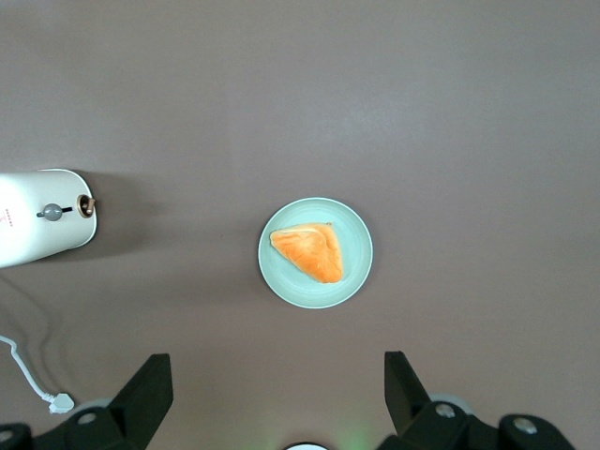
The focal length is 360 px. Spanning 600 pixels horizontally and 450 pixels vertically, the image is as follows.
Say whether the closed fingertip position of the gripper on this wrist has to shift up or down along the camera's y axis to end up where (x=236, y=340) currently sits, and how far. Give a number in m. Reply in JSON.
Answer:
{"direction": "down", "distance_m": 0.162}

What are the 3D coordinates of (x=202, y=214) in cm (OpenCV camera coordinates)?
(-17.8, -2.1, 63.6)

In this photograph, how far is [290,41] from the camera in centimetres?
59.4

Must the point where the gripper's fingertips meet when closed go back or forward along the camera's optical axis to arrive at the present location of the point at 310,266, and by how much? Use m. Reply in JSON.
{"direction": "forward", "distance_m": 0.462}

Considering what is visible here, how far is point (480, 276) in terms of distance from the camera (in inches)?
26.13

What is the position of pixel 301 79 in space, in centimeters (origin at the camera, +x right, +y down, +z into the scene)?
(-0.4, -24.6, 60.3)

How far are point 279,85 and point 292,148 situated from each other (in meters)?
0.106

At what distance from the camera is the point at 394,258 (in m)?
0.655

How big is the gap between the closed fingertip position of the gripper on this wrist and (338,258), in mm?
479

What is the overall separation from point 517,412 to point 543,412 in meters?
0.053

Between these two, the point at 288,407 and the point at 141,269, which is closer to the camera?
the point at 141,269

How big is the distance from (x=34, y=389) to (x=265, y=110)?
66.0 centimetres

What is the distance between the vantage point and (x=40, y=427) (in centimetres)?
69.2

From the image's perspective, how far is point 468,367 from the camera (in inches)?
27.24

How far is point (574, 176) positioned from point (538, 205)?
0.079m

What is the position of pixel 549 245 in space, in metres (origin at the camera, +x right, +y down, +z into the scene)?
(0.451, 0.035, 0.657)

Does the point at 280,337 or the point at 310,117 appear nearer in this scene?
the point at 310,117

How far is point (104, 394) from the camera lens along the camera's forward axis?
0.687 meters

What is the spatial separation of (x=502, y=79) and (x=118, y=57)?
64.5 centimetres

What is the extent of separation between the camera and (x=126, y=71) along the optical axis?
596 mm

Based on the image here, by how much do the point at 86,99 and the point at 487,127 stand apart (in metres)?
0.686

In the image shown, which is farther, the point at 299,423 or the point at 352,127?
the point at 299,423

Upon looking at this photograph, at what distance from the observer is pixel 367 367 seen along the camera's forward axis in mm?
687

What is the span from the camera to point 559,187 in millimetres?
641

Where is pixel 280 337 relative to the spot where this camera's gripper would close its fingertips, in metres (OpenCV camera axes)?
(-0.034, 0.156, 0.520)
